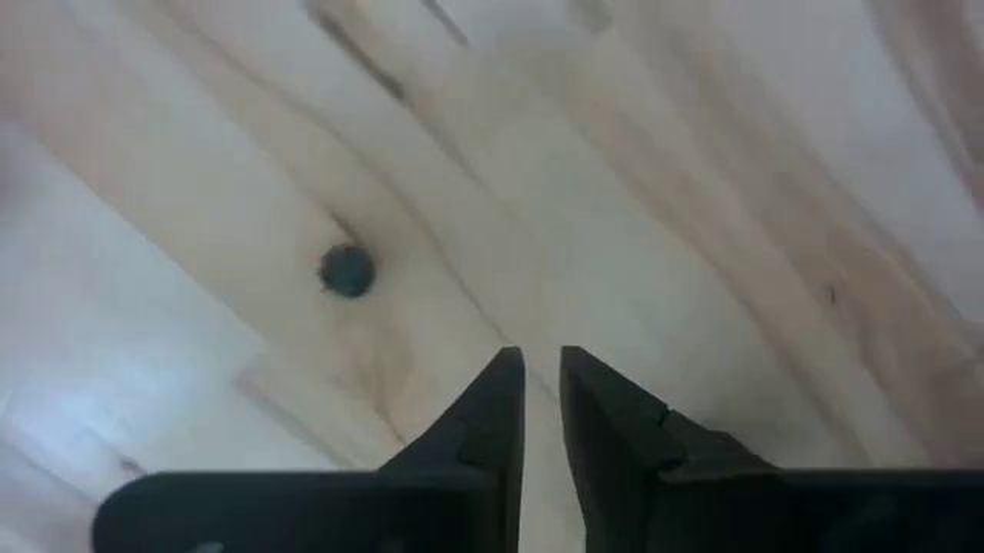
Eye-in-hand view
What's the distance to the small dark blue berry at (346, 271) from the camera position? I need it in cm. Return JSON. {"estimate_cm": 13.7}
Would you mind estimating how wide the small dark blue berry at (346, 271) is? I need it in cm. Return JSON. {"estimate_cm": 1.5}
